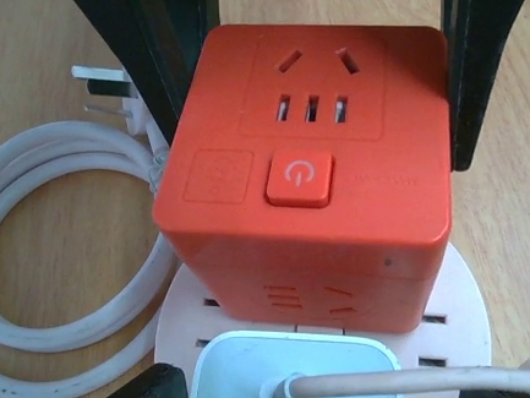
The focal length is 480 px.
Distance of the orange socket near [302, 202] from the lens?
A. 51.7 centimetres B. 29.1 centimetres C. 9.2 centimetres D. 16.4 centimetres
C
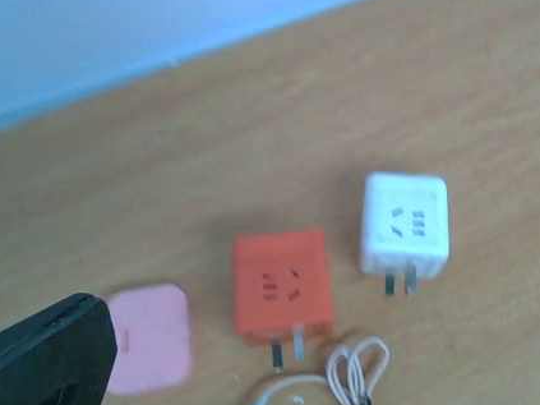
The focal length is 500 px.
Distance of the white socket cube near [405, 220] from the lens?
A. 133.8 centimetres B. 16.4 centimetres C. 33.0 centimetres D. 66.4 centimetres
C
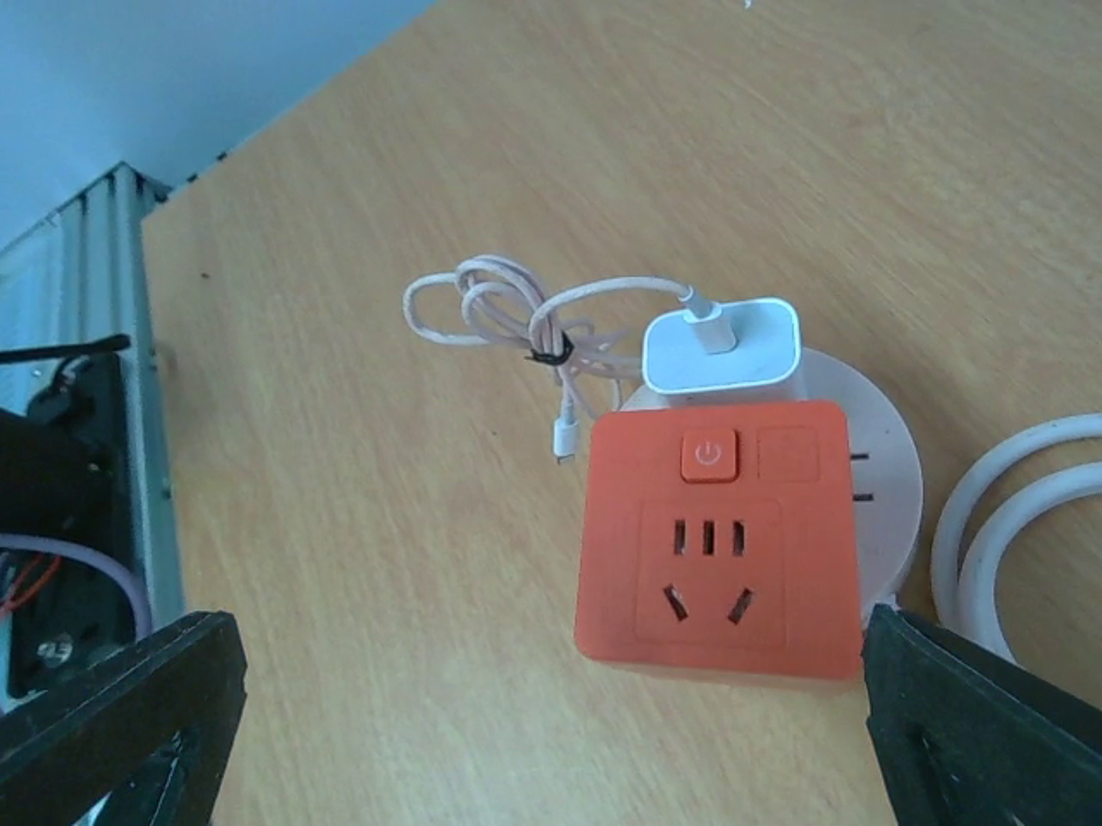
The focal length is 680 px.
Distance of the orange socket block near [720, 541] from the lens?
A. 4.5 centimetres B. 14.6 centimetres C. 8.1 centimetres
B
